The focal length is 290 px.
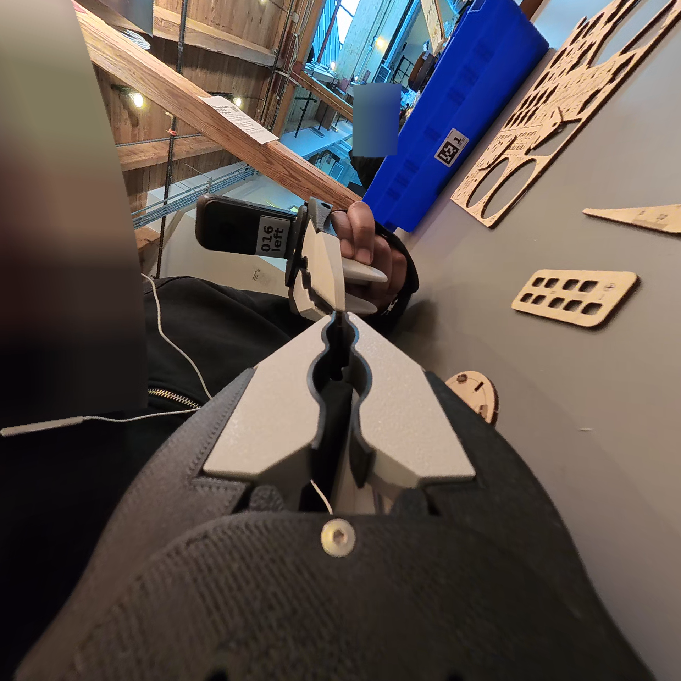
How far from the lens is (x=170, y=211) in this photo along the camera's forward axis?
373.6 centimetres

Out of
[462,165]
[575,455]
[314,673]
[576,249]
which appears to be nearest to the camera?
[314,673]

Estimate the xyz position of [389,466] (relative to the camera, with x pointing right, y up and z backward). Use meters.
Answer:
(0.011, -0.030, -0.067)

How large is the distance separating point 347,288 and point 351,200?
6.042 feet

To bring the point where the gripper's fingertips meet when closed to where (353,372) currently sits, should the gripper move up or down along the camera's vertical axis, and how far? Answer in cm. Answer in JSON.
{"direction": "down", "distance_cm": 2.6}

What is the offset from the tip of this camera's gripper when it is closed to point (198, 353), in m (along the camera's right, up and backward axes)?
(-0.157, -0.028, -0.163)

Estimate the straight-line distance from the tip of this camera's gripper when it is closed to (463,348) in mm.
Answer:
91

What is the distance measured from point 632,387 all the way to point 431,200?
44.9 centimetres

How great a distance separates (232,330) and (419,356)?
23.6 centimetres

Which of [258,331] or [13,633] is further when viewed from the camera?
[258,331]

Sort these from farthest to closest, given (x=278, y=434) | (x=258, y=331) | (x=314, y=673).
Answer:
(x=258, y=331) → (x=278, y=434) → (x=314, y=673)

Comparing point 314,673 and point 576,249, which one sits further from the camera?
point 576,249

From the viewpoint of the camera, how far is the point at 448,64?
356mm

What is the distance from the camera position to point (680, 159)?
0.390 ft

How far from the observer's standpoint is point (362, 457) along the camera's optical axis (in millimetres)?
73

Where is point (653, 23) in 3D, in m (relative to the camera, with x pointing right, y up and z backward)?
(0.198, 0.200, -0.180)

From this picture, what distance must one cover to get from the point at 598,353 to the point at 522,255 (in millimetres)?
95

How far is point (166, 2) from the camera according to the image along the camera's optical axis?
280.0 centimetres

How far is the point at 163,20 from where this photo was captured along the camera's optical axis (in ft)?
8.682

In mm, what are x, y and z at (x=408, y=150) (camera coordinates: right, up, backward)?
(101, 280, -422)

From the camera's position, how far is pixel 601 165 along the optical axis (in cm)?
15.9

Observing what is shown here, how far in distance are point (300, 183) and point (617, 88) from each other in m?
1.933

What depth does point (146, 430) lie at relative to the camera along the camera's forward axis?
25.0 cm

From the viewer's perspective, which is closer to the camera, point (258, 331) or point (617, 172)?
point (617, 172)

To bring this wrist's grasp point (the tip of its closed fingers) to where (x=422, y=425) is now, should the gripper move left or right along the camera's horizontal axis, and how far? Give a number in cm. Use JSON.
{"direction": "right", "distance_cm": 2.2}

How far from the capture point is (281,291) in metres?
4.267

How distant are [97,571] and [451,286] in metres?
0.261
